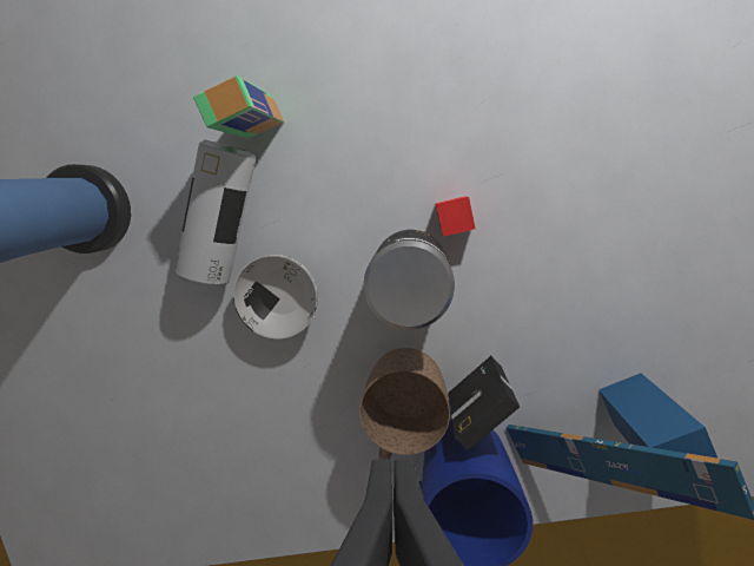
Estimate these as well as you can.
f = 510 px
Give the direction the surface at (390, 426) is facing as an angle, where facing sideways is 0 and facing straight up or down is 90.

3 deg

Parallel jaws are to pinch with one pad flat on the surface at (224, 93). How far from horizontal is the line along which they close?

90 deg

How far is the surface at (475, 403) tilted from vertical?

0 deg

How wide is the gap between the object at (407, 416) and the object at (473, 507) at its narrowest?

1.5 centimetres

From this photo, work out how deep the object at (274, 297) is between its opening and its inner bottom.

2.6 centimetres

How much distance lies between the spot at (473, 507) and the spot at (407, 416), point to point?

11.3 centimetres

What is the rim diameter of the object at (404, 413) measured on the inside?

8.1 centimetres

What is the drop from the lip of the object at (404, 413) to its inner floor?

6.9 centimetres

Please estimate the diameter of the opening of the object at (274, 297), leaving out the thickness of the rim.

8.3 centimetres

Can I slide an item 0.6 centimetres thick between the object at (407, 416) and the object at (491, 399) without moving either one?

no

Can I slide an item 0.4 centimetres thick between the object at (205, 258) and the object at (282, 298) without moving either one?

yes

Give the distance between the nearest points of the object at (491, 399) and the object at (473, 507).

1.4 centimetres

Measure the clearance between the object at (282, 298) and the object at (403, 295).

5.8 centimetres

